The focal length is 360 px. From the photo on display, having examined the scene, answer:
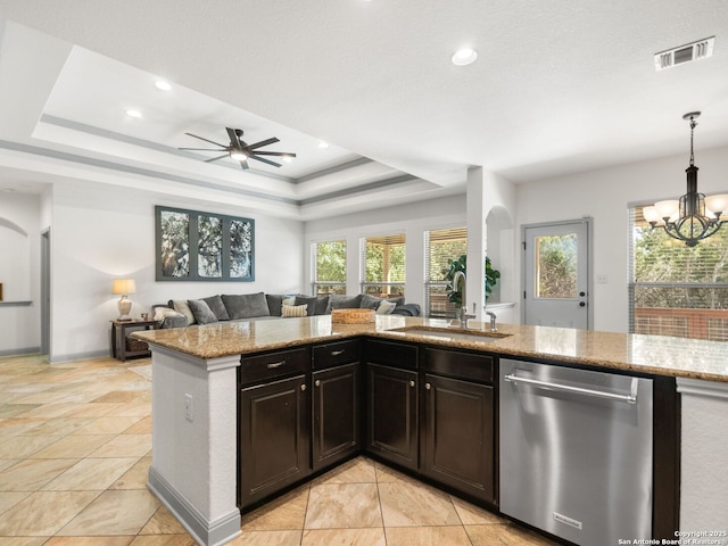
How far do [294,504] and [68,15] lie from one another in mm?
2866

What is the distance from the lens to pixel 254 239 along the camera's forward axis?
24.8 feet

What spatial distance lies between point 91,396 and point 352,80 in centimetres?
416

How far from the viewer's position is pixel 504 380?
1.86 m

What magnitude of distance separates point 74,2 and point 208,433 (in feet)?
7.23

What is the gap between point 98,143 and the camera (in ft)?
15.6

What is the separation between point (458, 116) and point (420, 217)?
3419 millimetres

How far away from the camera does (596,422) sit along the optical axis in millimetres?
1596

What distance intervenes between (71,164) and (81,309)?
6.97 feet

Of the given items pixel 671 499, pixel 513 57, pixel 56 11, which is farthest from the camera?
pixel 513 57

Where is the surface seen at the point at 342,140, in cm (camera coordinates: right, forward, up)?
(-21, 366, 133)

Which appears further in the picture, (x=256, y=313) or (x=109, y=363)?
(x=256, y=313)

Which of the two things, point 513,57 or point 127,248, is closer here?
point 513,57

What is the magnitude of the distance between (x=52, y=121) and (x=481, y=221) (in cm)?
529

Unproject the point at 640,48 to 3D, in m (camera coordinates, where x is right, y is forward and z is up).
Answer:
(1.68, 2.21, 1.36)

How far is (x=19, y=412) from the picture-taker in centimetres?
349

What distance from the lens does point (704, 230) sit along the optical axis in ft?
11.4

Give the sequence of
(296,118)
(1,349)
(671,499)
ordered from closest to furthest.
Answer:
(671,499), (296,118), (1,349)

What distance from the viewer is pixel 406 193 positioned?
601 cm

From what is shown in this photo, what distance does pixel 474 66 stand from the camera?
2406 mm

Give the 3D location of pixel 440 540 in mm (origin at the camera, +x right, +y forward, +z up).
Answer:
(374, 1773, -1304)

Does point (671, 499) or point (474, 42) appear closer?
point (671, 499)

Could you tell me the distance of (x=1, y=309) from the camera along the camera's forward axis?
577 centimetres
